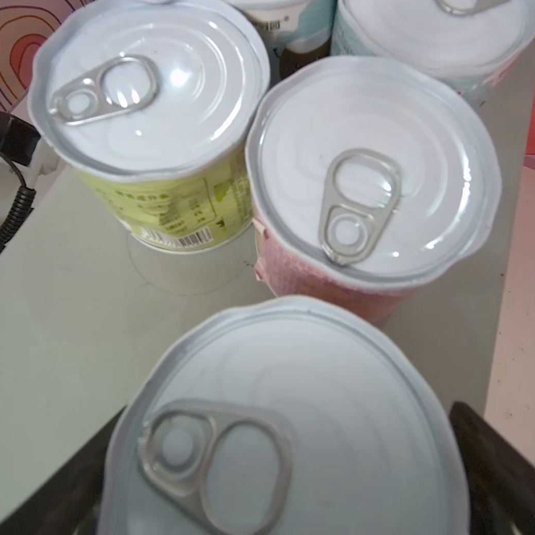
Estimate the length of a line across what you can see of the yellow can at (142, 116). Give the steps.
Real size ≈ 6.8 cm
Edges: (29, 103), (247, 129)
Apparent size = sqrt((247 - 29)^2 + (129 - 103)^2) = 220 px
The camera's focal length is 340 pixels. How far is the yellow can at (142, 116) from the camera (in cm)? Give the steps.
Depth = focal length * real size / apparent size = 340 * 6.8 / 220 = 10.5 cm
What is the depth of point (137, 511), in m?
0.068
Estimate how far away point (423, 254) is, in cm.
9.3
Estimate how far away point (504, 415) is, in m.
0.453
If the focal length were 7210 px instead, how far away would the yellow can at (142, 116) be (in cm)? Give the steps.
Depth = focal length * real size / apparent size = 7210 * 6.8 / 220 = 222.9 cm
